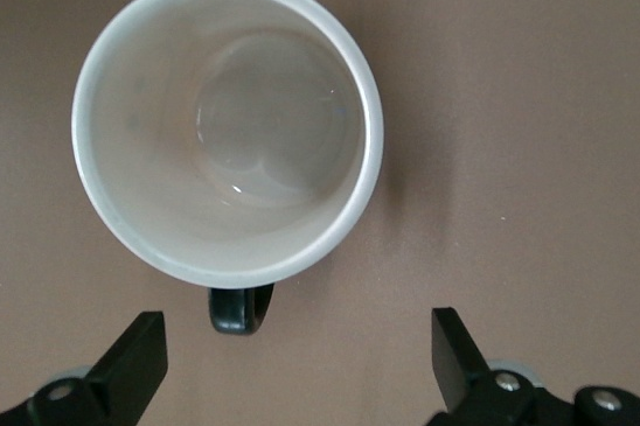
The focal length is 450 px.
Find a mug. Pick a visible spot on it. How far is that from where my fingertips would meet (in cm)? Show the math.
Where the fingertips would meet: at (299, 315), depth: about 16.4 cm
Mug: at (229, 126), depth: about 22.1 cm
Ahead = object depth - fingertip depth = 22.1 - 16.4 = 5.7 cm
Right of the fingertips: about -3.8 cm
Down from the fingertips: about -7.2 cm
Total distance = sqrt(ahead^2 + right^2 + down^2) = sqrt(5.7^2 + (-3.8)^2 + (-7.2)^2) = 9.9 cm
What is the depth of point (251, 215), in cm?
20.0
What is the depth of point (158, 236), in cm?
14.6
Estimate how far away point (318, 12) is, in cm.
13.2
